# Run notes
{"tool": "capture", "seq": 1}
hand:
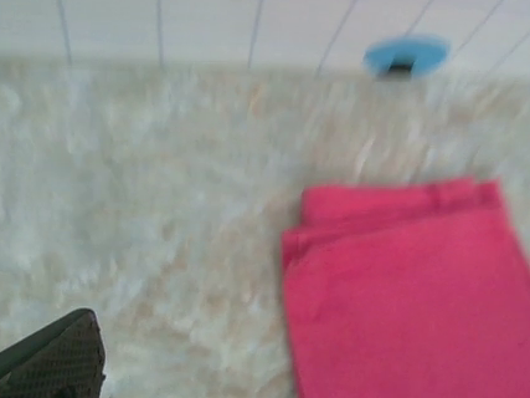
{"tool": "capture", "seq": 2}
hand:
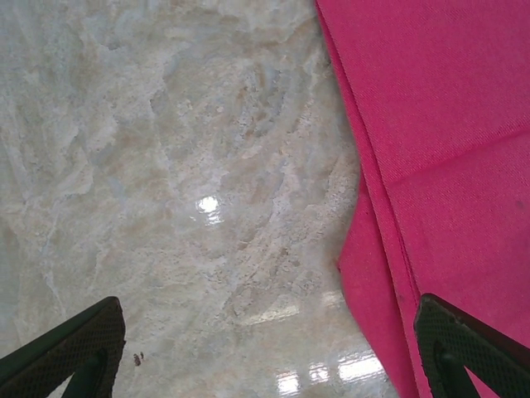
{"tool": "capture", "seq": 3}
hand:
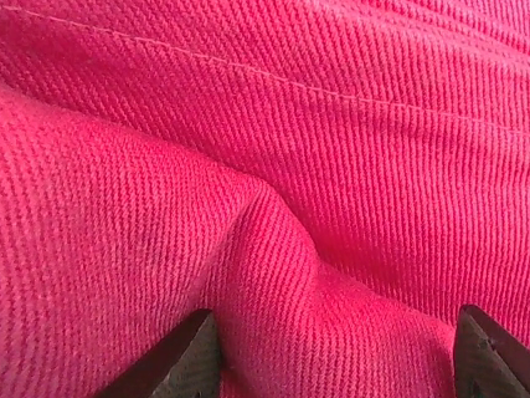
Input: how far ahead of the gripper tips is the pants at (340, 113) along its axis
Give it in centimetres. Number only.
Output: 1.7
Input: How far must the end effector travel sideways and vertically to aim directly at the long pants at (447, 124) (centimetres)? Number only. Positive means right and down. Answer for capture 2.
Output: [13.4, -1.6]
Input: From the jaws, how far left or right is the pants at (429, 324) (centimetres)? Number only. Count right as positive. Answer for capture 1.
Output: 7.8
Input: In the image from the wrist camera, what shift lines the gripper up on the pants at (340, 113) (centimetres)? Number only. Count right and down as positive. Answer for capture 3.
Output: [0.1, -4.0]
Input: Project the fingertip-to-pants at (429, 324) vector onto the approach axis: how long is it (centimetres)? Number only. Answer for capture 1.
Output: 22.4
